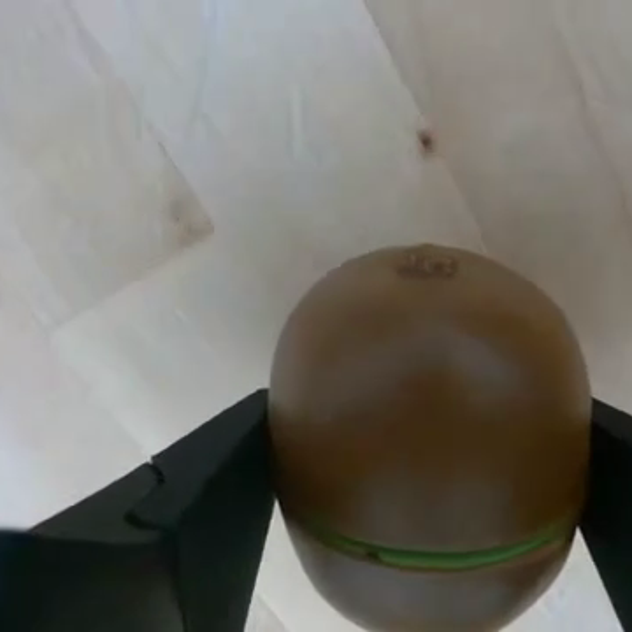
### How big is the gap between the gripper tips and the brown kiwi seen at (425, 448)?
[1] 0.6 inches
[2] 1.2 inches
[2] 1.2 inches

